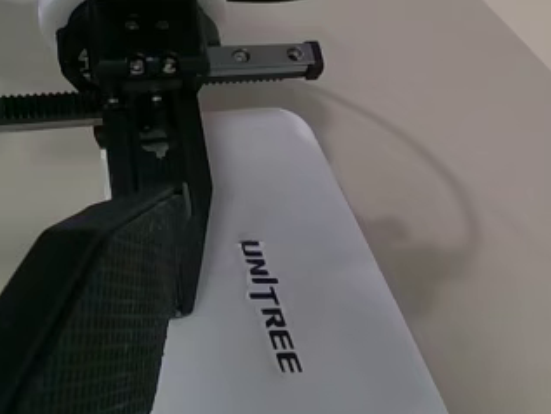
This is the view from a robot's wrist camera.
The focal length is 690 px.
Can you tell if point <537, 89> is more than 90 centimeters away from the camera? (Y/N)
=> N
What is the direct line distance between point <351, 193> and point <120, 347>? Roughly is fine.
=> roughly 23 centimeters
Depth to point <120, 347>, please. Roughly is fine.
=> Looks like 8 centimeters.
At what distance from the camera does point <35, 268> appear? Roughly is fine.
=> The camera is 7 centimeters from point <35, 268>.
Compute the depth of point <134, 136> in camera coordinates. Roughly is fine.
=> I'd say 23 centimeters.
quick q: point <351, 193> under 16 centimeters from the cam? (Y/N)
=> N
